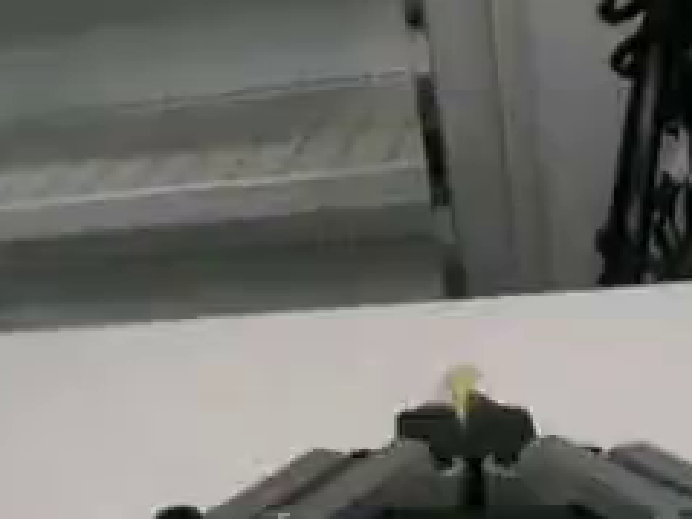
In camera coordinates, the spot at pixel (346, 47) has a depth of 131.2 centimetres.
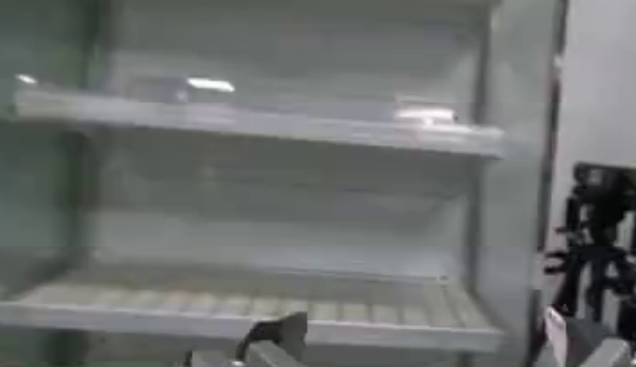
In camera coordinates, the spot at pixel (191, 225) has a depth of 146.5 centimetres.
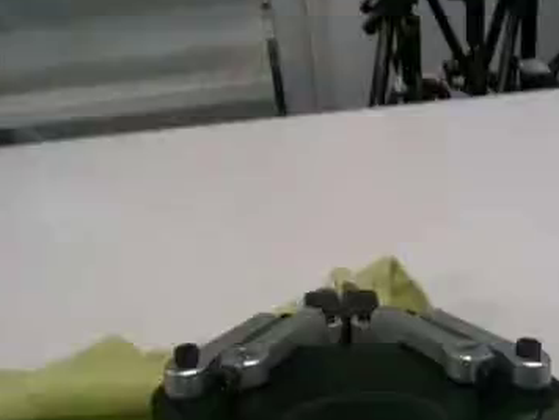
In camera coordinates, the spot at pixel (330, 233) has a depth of 37.6 centimetres.
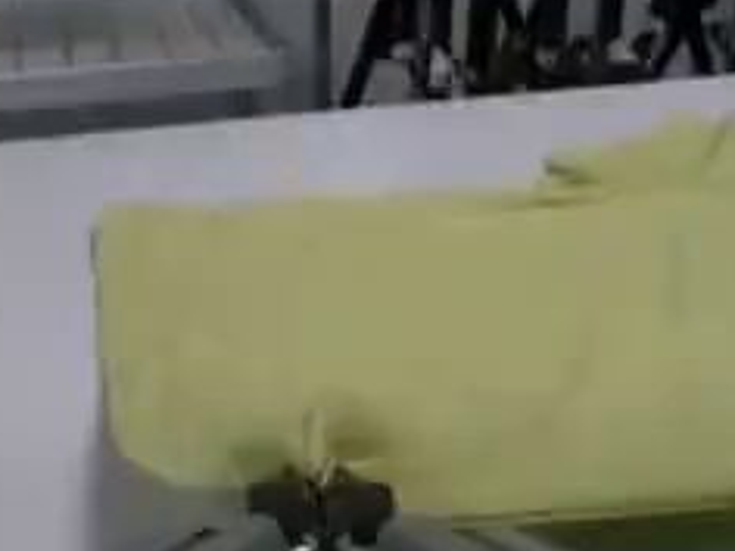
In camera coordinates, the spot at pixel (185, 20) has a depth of 133.3 centimetres.
